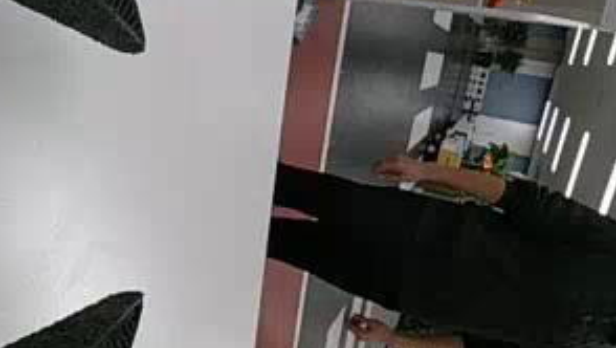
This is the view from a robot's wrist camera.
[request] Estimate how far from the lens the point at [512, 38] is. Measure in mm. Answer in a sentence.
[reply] The point at [512, 38] has a depth from the camera of 6338mm.
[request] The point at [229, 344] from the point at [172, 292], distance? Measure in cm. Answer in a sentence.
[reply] A straight line from the point at [229, 344] to the point at [172, 292] would be 16cm long.
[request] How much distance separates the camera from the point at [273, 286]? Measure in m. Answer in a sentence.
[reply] The point at [273, 286] is at a depth of 2.92m.
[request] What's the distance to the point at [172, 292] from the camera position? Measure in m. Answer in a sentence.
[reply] The camera sees the point at [172, 292] at a depth of 0.38m.
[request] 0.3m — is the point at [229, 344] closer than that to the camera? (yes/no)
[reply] no
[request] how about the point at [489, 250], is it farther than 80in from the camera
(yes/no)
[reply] no
